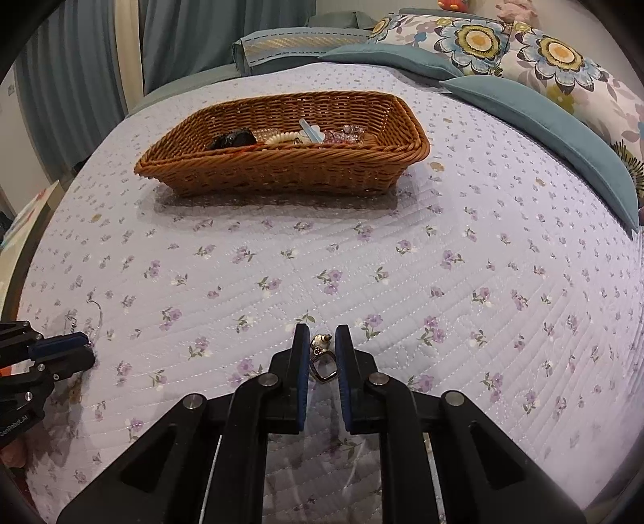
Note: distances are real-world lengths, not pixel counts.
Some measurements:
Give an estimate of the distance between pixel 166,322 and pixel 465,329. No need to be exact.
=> 0.19 meters or so.
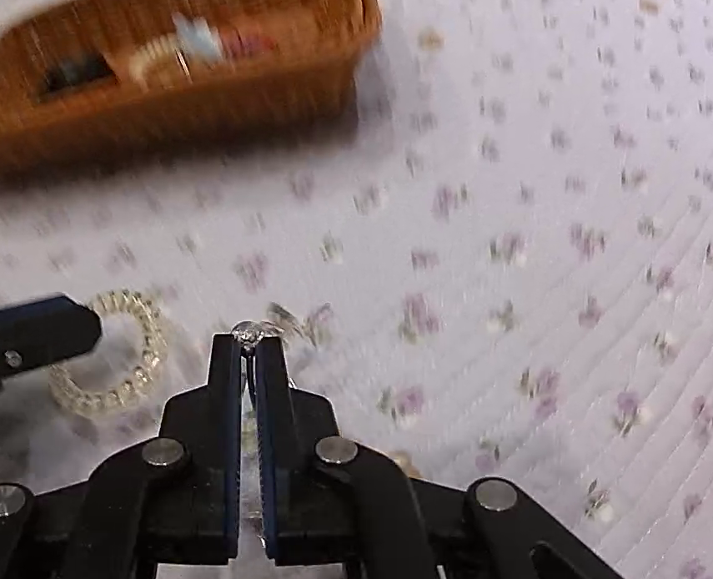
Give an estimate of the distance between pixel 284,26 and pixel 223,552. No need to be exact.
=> 0.34 meters or so.
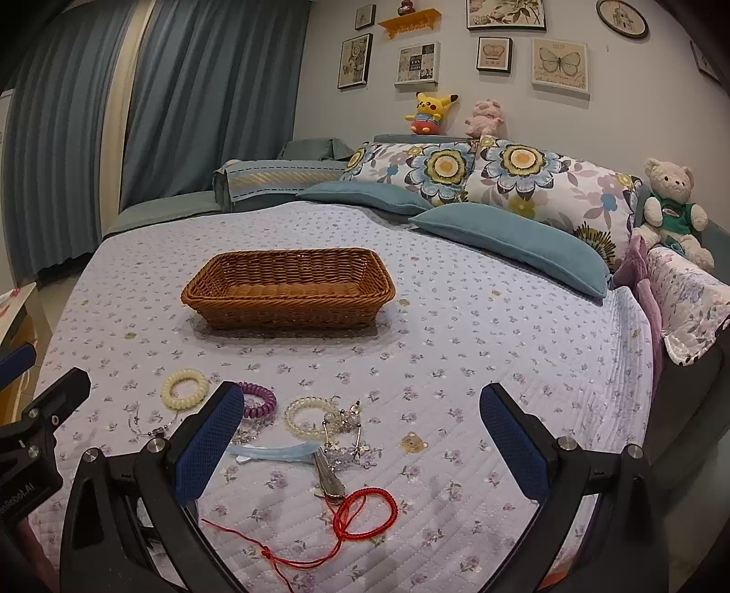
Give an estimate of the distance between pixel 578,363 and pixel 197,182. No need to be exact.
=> 2.60 meters or so.
